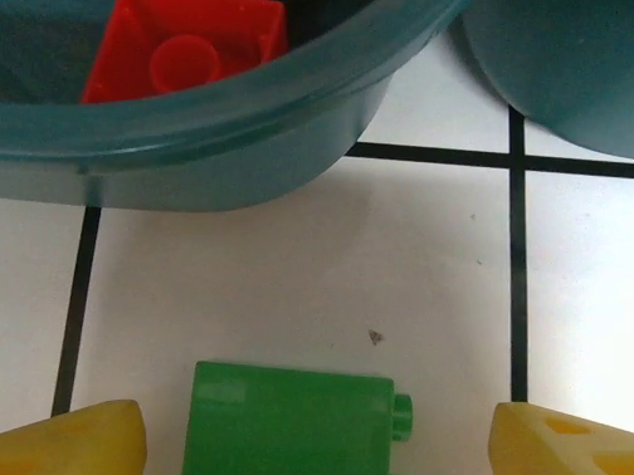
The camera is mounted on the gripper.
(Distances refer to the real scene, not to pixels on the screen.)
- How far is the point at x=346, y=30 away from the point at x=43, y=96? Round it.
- 0.10 metres
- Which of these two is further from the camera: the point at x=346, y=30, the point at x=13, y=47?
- the point at x=13, y=47
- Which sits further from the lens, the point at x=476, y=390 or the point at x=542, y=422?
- the point at x=476, y=390
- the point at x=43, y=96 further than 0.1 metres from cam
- yes
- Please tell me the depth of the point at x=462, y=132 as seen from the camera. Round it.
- 0.12 metres
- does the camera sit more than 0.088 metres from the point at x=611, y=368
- yes
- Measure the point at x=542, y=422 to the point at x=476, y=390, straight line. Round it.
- 0.03 metres
